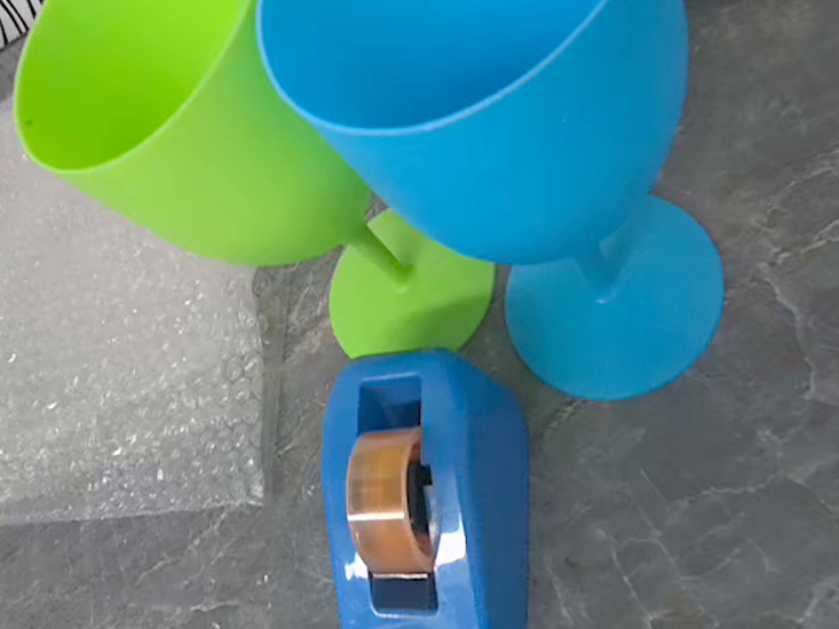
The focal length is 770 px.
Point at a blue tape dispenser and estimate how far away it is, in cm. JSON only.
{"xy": [427, 438], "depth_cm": 23.9}
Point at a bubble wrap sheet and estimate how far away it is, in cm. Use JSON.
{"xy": [53, 376], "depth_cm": 40.8}
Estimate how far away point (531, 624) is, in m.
0.25
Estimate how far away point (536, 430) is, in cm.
27.4
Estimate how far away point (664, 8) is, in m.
0.14
